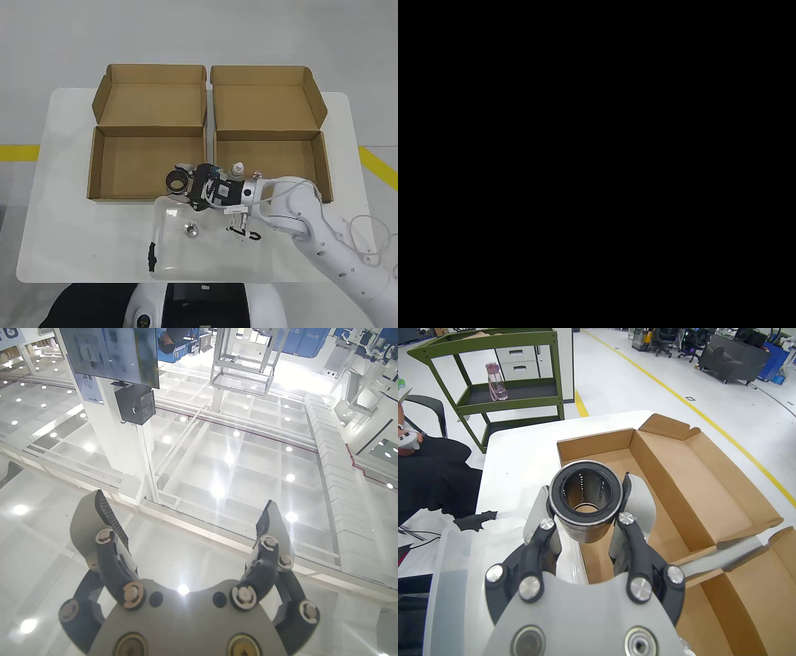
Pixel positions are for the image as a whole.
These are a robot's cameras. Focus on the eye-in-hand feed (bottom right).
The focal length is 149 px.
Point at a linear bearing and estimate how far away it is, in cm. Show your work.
Location: (584, 517)
Edges: (558, 517), (619, 479)
Apparent size = √((619 − 558)² + (517 − 479)²) = 72 px
Physical size ≈ 5.2 cm
Depth = focal length × physical size ÷ apparent size = 149 × 5.2 ÷ 72 = 10.8 cm
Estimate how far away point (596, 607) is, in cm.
5.2
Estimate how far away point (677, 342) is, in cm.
307.4
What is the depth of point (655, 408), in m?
1.680
